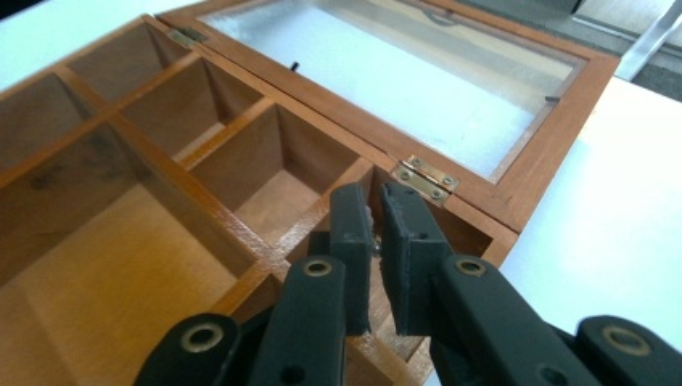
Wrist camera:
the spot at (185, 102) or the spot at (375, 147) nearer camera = The spot at (375, 147)
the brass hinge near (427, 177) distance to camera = 15 cm
